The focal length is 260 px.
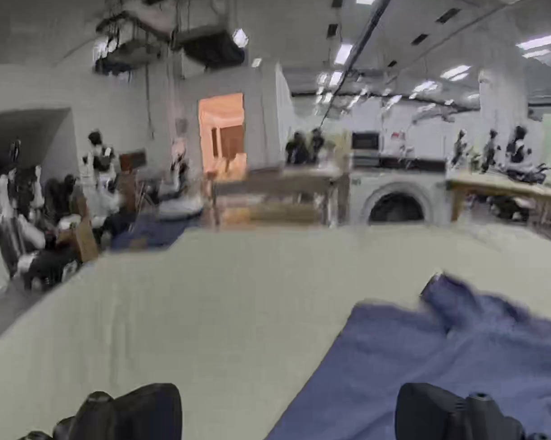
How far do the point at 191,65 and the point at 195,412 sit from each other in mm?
7102

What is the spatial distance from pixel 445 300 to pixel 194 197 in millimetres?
3833

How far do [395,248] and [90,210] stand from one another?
4.90m

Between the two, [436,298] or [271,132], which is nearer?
[436,298]

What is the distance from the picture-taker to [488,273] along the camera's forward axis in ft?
1.76

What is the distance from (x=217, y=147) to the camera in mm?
6316

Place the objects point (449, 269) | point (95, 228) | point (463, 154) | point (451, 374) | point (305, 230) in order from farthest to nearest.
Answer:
point (463, 154), point (95, 228), point (305, 230), point (449, 269), point (451, 374)

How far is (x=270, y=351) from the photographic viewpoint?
0.38m

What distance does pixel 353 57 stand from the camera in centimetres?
640.4

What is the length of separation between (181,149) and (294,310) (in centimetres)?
623.3

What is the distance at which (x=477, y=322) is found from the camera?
34.0 cm

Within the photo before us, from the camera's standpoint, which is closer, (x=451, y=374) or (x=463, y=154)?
(x=451, y=374)

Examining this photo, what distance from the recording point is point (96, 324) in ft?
1.48

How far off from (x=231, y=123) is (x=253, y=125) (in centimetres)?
55.8

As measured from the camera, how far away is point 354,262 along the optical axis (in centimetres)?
68.1

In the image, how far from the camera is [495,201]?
326.1cm

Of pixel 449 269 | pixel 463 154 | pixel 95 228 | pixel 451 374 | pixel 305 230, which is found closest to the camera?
pixel 451 374

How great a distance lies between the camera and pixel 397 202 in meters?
1.38

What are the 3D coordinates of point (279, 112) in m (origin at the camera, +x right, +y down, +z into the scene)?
(0.070, -2.671, 6.018)

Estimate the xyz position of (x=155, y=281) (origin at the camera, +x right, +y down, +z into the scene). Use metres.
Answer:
(-0.327, 0.157, 0.635)

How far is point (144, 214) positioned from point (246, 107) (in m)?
3.49

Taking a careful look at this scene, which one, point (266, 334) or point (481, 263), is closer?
point (266, 334)

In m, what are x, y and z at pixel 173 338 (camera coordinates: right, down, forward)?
(-0.192, 0.212, 0.413)
